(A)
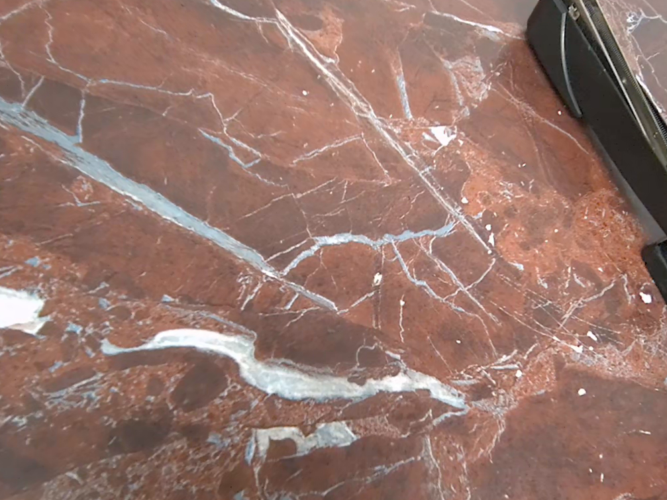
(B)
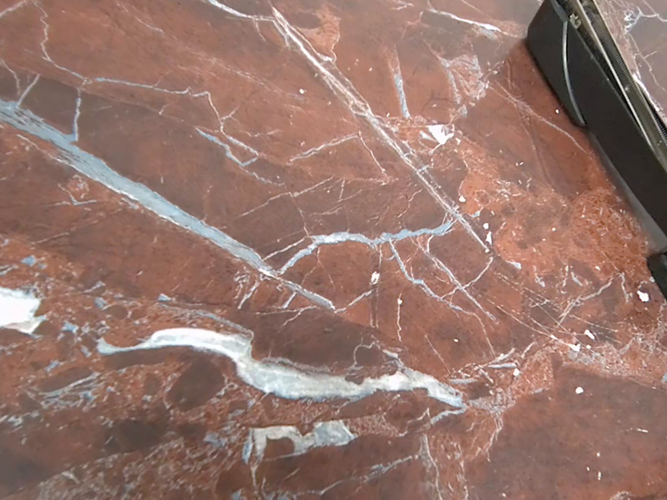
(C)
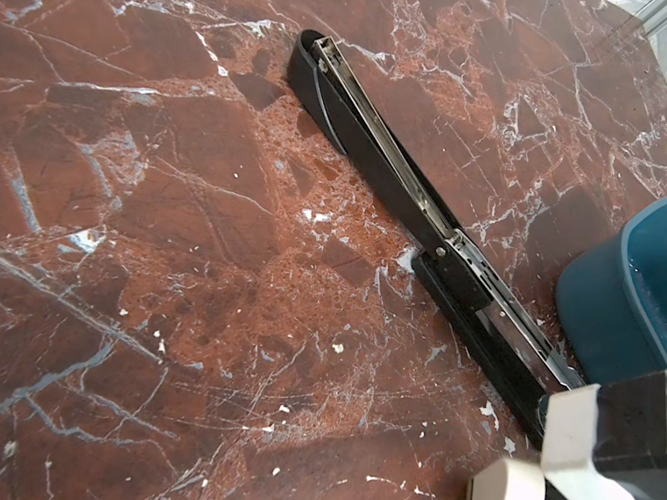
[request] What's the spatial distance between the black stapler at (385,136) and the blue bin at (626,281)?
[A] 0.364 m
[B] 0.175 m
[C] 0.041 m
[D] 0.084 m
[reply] B
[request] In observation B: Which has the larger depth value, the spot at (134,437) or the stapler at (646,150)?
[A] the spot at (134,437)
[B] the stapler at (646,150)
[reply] B
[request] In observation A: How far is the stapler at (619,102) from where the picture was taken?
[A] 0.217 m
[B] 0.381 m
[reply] A
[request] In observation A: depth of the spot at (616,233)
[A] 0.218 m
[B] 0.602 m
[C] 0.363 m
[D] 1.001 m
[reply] A
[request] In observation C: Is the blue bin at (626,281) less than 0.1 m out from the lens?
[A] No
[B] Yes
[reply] A
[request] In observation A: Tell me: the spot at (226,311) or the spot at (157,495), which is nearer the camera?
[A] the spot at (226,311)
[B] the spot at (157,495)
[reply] B
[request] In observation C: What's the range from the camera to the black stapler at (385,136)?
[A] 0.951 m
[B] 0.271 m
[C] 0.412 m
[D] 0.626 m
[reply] B
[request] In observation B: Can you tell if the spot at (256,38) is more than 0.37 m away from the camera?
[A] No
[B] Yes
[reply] A
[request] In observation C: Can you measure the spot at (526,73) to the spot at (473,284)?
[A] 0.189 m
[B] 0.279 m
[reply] B
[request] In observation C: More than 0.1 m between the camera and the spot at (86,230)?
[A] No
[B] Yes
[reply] B
